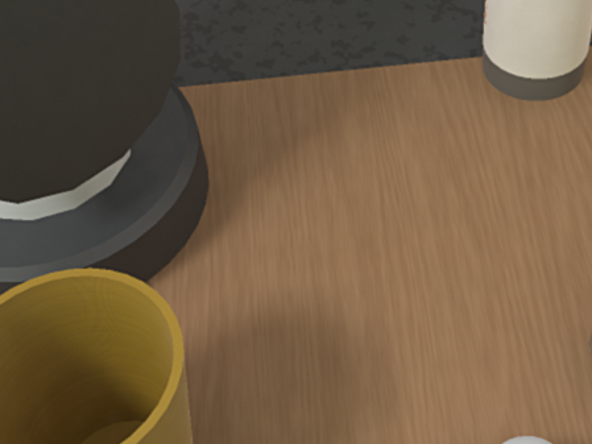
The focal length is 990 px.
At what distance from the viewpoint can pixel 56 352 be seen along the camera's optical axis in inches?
13.69

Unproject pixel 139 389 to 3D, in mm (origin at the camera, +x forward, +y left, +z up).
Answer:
(366, 56, -60)

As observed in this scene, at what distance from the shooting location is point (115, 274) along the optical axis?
32.6 cm

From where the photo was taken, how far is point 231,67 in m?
0.51

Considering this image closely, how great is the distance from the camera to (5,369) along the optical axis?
33.5 cm

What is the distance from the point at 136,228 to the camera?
1.317 feet

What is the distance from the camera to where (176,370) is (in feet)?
0.99

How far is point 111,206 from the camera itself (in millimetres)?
408

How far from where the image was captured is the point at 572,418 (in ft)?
1.20

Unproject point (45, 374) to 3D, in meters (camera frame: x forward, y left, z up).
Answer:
(0.350, 0.085, -0.052)

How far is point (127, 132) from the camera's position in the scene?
1.247 ft
